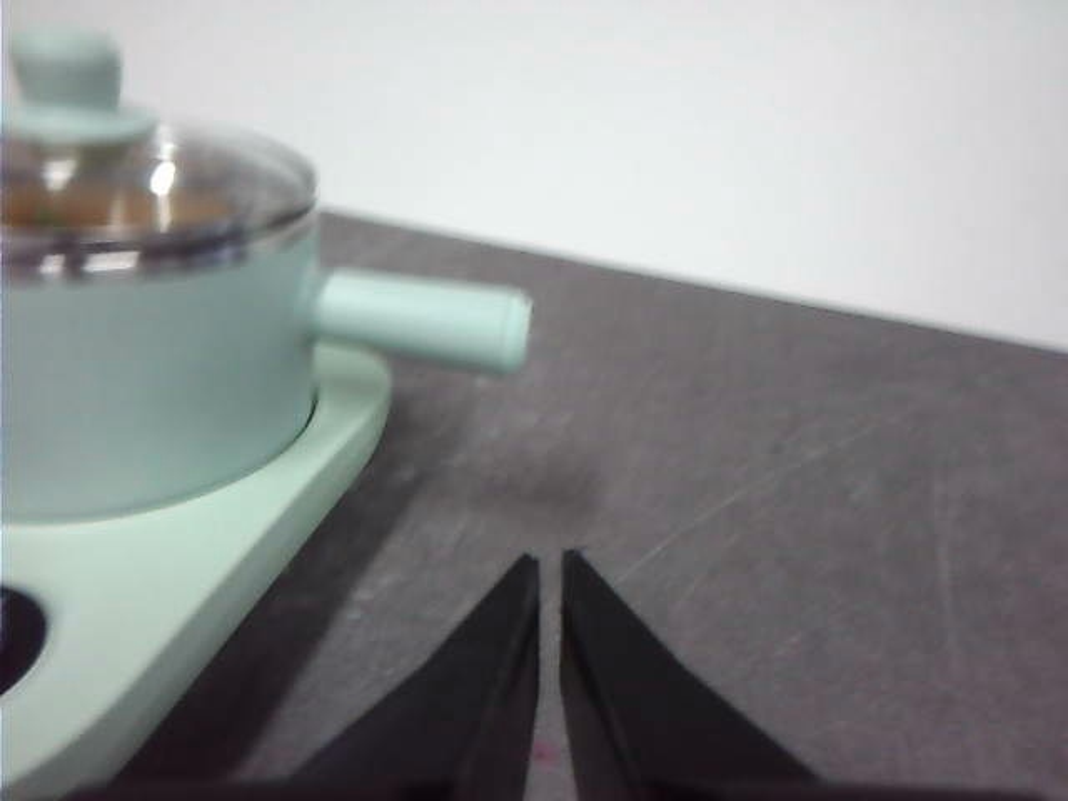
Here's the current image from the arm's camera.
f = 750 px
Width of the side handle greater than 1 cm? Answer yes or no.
yes
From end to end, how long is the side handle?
close to 7.8 cm
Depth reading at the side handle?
Its depth is about 27.3 cm.
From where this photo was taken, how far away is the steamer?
The camera is 23.0 cm from the steamer.
